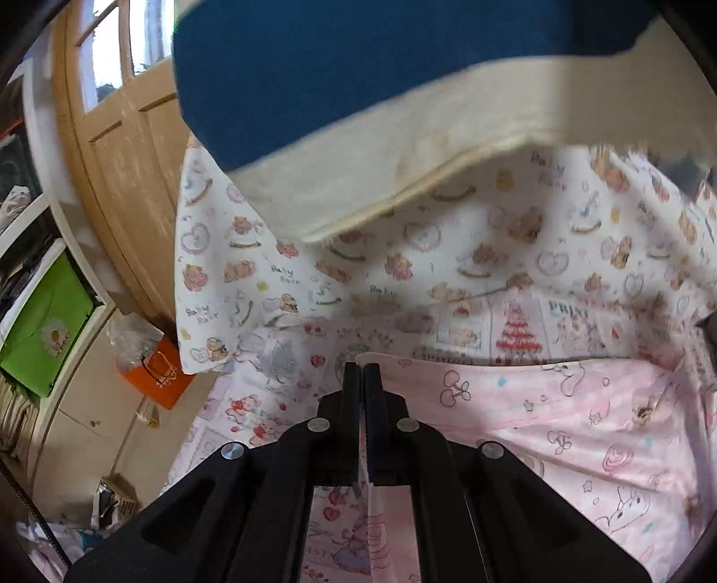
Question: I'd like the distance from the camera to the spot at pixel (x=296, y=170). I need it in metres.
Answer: The camera is 0.090 metres from the spot at pixel (x=296, y=170).

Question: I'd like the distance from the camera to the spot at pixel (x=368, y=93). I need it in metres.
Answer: The camera is 0.073 metres from the spot at pixel (x=368, y=93).

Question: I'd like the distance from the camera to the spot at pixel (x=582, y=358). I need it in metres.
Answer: The camera is 0.168 metres from the spot at pixel (x=582, y=358).

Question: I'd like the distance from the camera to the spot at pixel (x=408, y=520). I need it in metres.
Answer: The camera is 0.105 metres from the spot at pixel (x=408, y=520).

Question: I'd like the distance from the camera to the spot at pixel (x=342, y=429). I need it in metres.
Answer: The camera is 0.078 metres from the spot at pixel (x=342, y=429).

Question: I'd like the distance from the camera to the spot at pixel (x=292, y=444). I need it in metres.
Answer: The camera is 0.067 metres from the spot at pixel (x=292, y=444).

